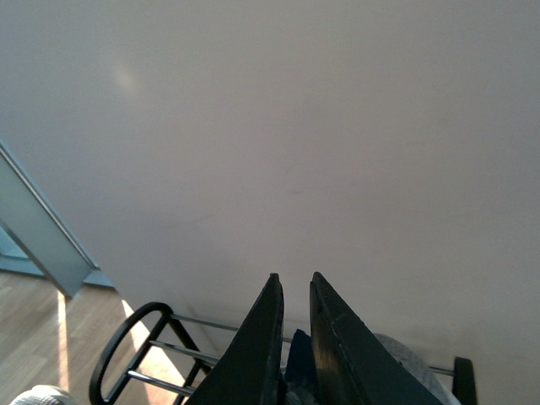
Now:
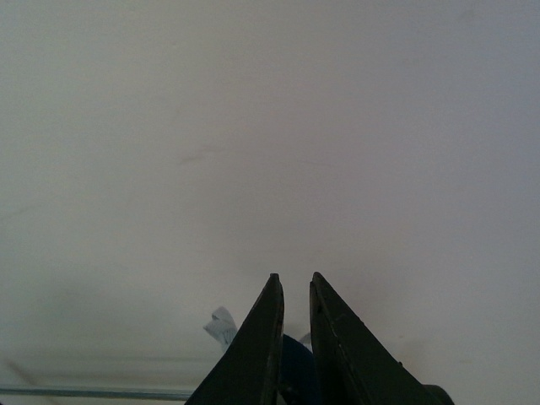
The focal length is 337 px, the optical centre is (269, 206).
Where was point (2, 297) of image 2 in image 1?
[191, 264]
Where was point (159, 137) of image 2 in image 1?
[280, 180]
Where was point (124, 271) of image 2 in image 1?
[258, 254]
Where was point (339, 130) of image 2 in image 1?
[382, 178]
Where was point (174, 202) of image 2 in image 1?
[287, 215]
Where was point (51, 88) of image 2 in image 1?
[228, 157]
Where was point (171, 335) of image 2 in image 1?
hidden
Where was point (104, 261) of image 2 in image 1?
[247, 247]
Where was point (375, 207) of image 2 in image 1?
[413, 224]
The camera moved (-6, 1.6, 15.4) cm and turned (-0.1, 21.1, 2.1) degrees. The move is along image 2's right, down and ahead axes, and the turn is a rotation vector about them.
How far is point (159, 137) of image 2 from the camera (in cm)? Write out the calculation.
In image 1: (280, 180)
Lens distortion: small
Without the rotation = (280, 180) rotated by (0.1, -21.1, -2.1) degrees = (150, 180)
Disparity in y = 180 - 137 = 43 px
Pixels from centre = 180 - 206 = -26 px
Depth = (focal length * move down - pixels from centre * move ahead) / disparity = (337 * 1.6 - (-26) * 15.4) / 43 = (539.2 - (-400.4)) / 43 = 939.6 / 43 = 21.9 cm
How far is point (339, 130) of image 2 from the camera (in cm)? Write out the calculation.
In image 1: (382, 178)
Lens distortion: small
Without the rotation = (382, 178) rotated by (0.1, -21.1, -2.1) degrees = (253, 177)
Disparity in x = 253 - 339 = -86 px
Pixels from centre = 253 - 269 = -16 px
Depth = (focal length * move right - pixels from centre * move ahead) / disparity = (337 * (-6) - (-16) * 15.4) / (-86) = (-2022 - (-246.4)) / (-86) = -1775.6 / (-86) = 20.6 cm
